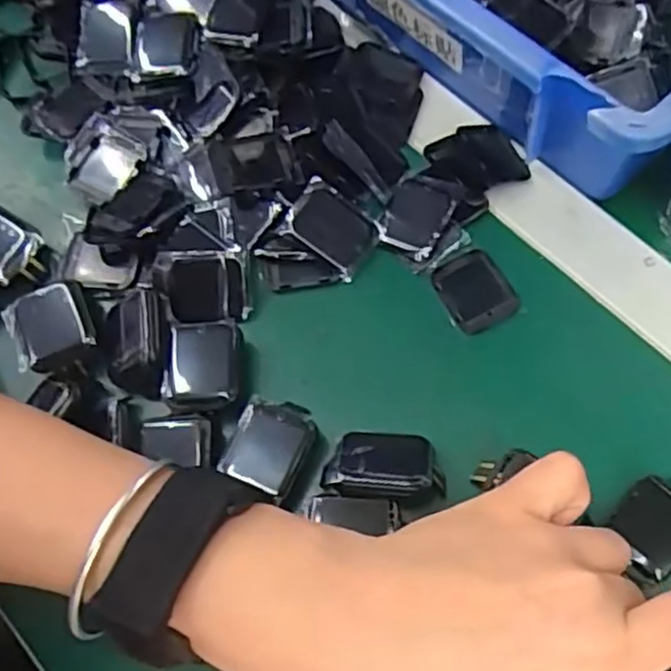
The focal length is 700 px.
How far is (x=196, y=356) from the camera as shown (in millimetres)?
335

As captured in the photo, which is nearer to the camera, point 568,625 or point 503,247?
point 568,625

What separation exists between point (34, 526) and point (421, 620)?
12.1 cm

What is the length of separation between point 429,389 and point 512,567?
14.2 centimetres

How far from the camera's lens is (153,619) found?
0.633ft

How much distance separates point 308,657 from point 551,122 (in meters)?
0.269

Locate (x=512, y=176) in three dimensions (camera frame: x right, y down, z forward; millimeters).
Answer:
(95, -82, 369)

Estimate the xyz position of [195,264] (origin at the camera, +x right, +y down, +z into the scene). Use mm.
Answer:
(-68, -34, 357)

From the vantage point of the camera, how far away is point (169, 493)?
0.722 feet

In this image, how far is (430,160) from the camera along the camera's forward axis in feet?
1.214

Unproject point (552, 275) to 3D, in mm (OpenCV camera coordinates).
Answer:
(111, -29, 349)

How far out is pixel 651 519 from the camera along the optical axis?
11.31 inches

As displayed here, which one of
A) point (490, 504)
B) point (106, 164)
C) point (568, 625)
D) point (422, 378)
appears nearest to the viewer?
point (568, 625)

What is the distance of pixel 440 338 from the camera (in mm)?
341

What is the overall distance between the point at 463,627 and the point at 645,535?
0.448 ft

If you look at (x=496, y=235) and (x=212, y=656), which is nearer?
(x=212, y=656)

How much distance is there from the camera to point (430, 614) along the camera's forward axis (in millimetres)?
192

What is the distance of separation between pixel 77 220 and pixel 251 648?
0.261 metres

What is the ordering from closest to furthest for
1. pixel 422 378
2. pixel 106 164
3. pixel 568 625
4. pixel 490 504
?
1. pixel 568 625
2. pixel 490 504
3. pixel 422 378
4. pixel 106 164

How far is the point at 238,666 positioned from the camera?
19.5cm

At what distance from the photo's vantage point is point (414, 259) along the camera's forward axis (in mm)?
351

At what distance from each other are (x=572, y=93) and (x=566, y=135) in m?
0.032

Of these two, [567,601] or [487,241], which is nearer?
[567,601]
